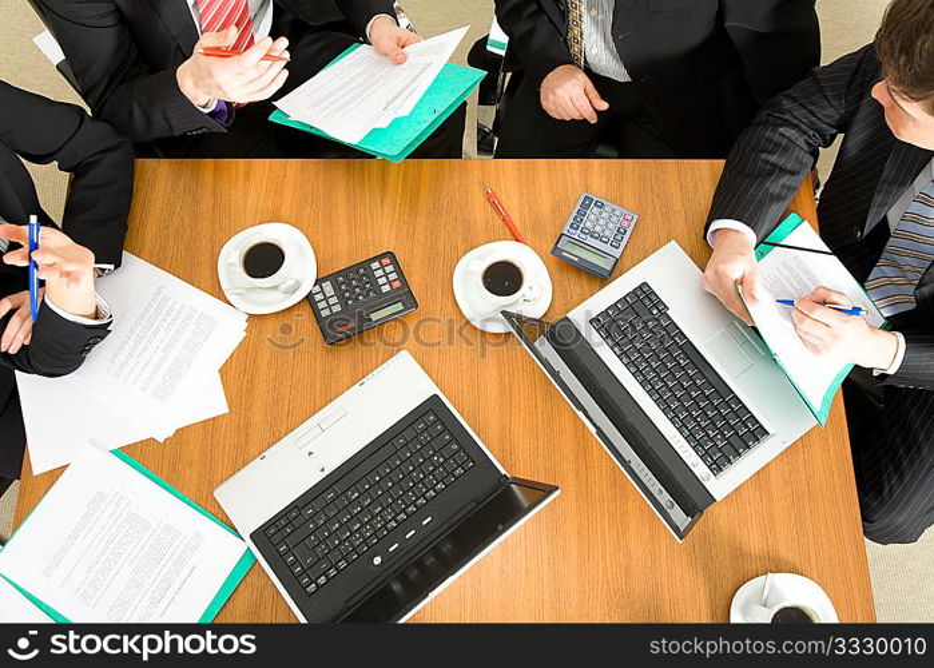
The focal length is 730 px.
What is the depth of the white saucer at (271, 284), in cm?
115.3
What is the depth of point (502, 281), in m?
1.142
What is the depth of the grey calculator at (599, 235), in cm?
116.3
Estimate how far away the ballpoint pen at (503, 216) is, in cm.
119.3
